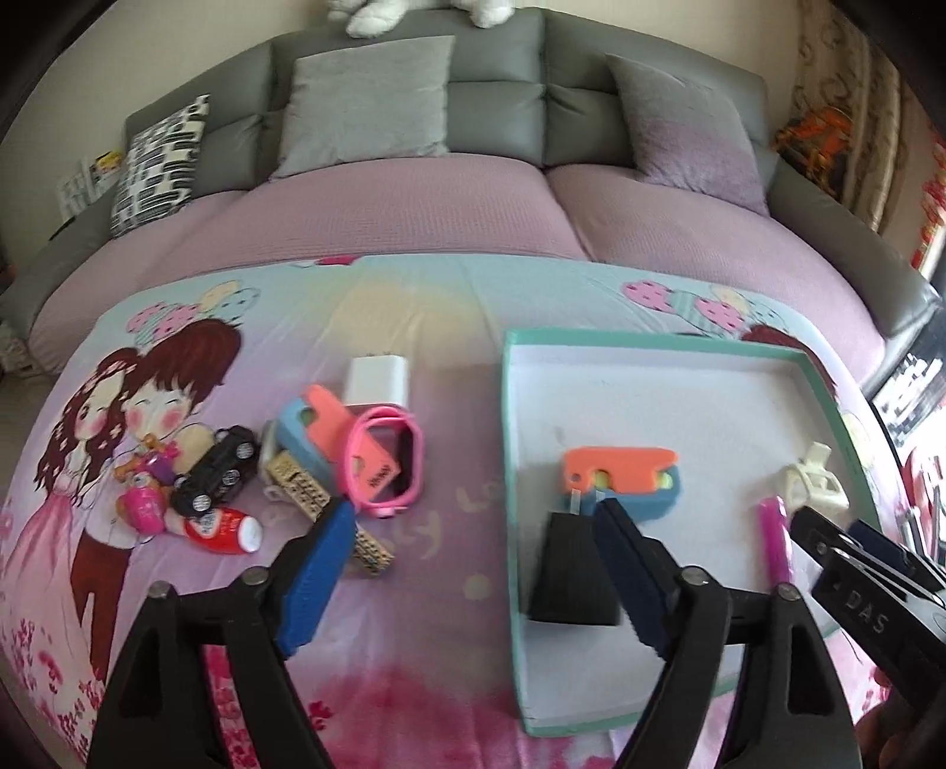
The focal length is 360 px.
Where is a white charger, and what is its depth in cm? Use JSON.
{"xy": [379, 379], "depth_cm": 22.3}
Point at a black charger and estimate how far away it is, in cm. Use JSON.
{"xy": [562, 568], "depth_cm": 14.3}
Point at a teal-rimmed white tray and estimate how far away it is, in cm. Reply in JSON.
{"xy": [651, 341], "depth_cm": 23.9}
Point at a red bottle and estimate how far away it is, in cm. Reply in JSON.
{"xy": [225, 527], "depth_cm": 16.5}
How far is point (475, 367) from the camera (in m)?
0.259
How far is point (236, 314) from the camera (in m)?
0.302
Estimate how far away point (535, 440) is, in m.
0.219
